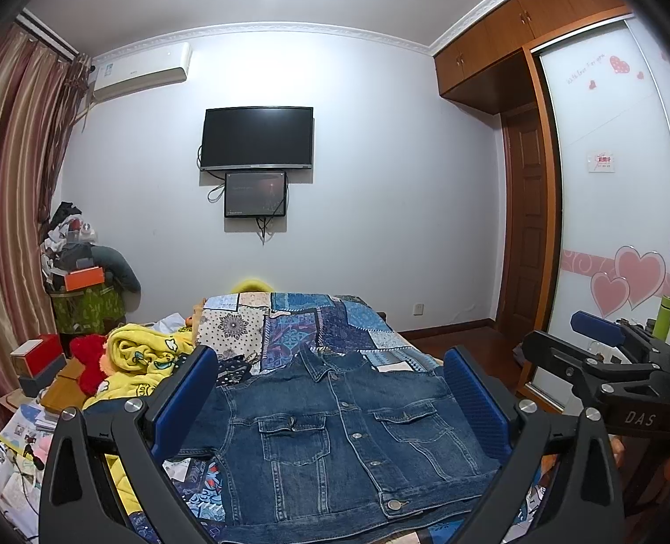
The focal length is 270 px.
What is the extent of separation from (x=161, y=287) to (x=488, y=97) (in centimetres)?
287.3

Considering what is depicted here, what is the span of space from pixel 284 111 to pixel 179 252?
1.164 meters

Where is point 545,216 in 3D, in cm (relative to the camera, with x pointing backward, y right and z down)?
(-157.0, 161.0, -41.9)

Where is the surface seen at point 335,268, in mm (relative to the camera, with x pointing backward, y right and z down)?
(-1861, 5, -22)

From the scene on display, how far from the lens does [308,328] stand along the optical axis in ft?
2.902

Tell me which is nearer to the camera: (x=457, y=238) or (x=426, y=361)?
(x=426, y=361)

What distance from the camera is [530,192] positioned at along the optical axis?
5.555 feet

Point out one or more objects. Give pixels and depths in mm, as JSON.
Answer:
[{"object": "yellow blanket", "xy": [145, 353], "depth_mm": 568}, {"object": "blue denim jacket", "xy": [330, 441], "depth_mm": 402}, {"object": "blue patchwork quilt", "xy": [312, 326], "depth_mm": 888}]

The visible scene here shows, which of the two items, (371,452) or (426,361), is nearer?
(371,452)

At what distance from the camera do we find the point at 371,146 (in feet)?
5.743

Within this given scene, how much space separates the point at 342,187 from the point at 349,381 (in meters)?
1.430

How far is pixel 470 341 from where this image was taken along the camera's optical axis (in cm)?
199.7

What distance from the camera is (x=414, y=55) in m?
1.668

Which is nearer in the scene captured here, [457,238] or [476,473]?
[476,473]

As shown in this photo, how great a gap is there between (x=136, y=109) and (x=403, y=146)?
2.028 m

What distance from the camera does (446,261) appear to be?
81.09 inches

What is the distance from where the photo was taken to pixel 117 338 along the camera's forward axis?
21.34 inches

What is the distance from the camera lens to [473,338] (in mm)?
2033
